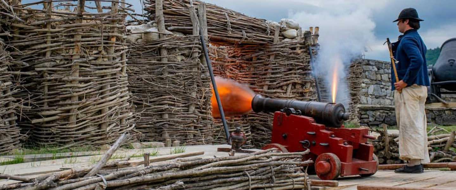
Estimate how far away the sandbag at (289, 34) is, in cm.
1078.9
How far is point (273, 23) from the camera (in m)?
10.734
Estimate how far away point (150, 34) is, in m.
8.219
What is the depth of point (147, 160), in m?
3.930
